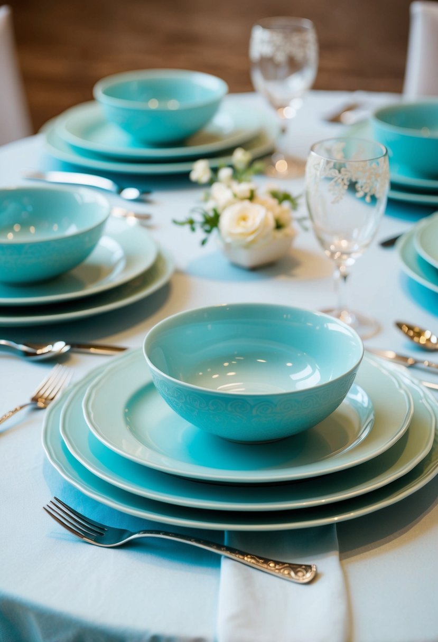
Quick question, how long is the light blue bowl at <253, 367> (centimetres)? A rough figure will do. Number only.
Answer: 15
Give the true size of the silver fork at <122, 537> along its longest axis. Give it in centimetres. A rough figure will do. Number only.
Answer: 19
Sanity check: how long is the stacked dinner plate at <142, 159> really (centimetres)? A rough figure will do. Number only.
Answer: 29
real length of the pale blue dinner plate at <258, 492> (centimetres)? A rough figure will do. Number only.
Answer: 23
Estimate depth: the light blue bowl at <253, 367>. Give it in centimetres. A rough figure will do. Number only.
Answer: 87
